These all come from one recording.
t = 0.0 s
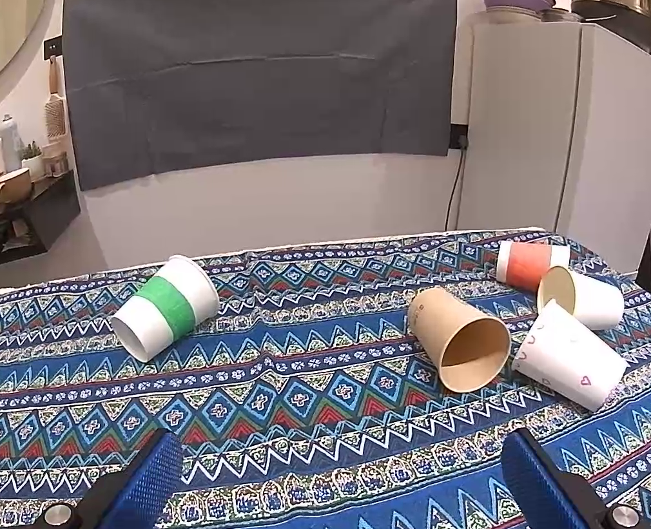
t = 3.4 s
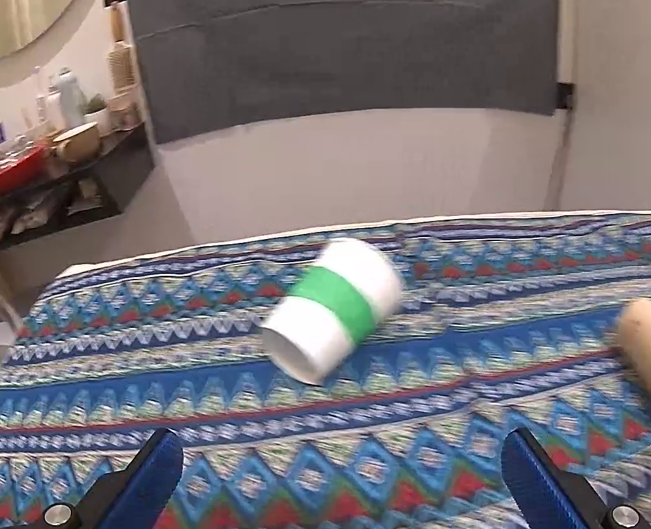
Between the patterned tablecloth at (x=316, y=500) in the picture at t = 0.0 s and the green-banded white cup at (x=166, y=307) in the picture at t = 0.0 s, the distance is 21 cm.
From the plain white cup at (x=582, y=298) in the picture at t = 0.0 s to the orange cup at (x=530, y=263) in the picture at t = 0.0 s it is 10 cm.
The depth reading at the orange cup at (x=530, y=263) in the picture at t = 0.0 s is 44 cm.
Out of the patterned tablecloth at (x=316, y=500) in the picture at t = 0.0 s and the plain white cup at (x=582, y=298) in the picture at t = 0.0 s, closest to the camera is the patterned tablecloth.
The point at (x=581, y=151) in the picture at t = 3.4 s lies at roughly 103 cm from the camera.
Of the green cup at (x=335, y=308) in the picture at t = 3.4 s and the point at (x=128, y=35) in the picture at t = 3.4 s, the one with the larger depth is the point at (x=128, y=35) in the picture at t = 3.4 s.
